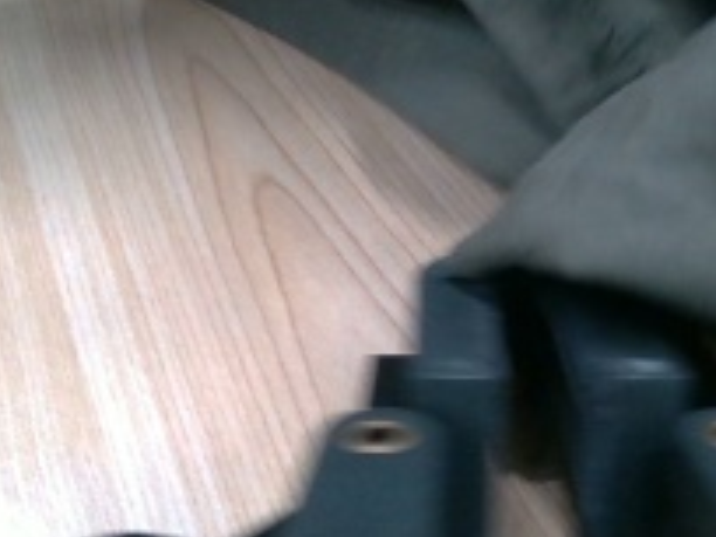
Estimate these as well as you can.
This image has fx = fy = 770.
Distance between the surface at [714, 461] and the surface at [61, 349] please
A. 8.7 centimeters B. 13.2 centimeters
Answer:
B
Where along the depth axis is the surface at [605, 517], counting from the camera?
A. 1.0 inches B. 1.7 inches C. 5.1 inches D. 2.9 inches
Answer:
D
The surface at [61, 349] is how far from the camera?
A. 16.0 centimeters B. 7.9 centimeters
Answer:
A
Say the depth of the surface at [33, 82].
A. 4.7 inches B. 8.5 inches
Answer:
B
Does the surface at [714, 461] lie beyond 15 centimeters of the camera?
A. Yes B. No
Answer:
B
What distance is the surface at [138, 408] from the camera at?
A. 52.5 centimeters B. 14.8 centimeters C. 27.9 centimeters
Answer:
B
